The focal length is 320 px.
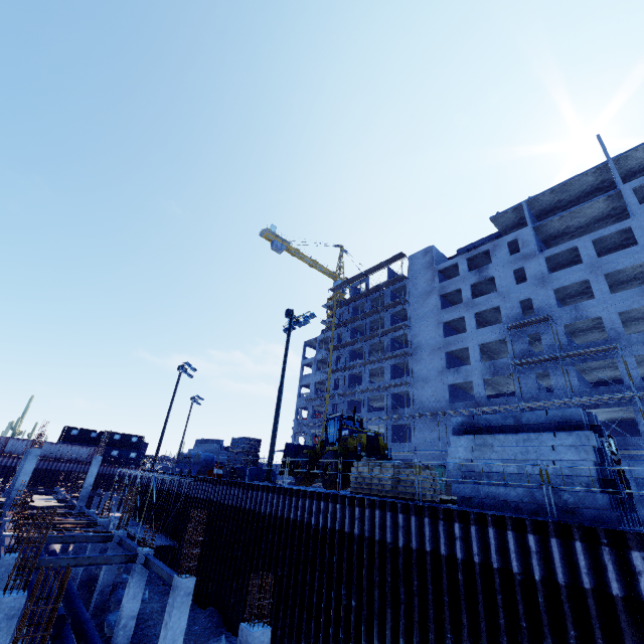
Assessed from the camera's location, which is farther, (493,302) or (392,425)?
(392,425)

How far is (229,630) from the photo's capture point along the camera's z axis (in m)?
15.3

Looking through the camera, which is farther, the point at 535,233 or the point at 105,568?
the point at 535,233

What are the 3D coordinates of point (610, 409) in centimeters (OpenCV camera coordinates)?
(2342, 707, 2616)

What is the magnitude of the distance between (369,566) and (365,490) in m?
2.79

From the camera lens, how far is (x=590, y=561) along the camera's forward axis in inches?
292

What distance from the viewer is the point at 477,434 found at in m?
11.1

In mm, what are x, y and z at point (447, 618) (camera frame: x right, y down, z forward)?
(3499, 8276, 8992)

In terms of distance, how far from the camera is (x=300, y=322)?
22734 mm

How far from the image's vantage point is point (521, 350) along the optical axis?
3250cm

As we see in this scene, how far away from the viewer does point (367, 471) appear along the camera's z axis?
13906 millimetres

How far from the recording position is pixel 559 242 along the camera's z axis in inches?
1502

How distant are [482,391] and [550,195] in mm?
24179

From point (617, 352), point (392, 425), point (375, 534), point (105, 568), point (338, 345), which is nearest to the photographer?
point (375, 534)

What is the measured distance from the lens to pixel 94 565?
46.3 feet

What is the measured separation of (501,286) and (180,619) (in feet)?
127

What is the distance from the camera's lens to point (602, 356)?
27562mm

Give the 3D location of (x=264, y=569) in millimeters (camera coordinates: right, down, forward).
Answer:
(-2718, 11604, 15125)

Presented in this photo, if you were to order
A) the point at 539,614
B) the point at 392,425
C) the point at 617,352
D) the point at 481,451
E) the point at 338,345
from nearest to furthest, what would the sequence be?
the point at 539,614, the point at 481,451, the point at 617,352, the point at 392,425, the point at 338,345

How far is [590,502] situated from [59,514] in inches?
1276

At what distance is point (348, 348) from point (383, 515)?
40510 mm

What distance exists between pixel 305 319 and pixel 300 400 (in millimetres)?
37033
